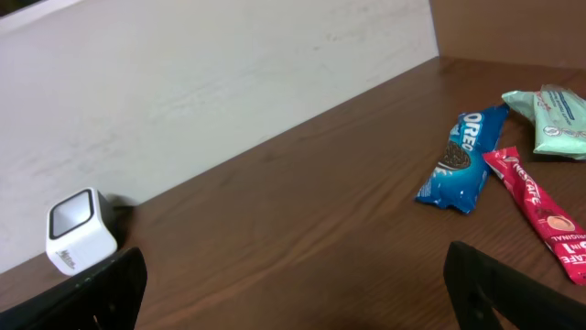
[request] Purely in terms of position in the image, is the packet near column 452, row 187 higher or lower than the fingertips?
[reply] In the image, the packet near column 452, row 187 appears higher than the fingertips.
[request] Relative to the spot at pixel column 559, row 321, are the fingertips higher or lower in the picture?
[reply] In the picture, the fingertips appear higher than the spot at pixel column 559, row 321.
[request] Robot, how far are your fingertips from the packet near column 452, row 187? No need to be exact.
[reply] Looks like 10in.
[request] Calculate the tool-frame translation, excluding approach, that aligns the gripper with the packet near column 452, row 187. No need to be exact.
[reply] Go 6in to the right and 3in down.
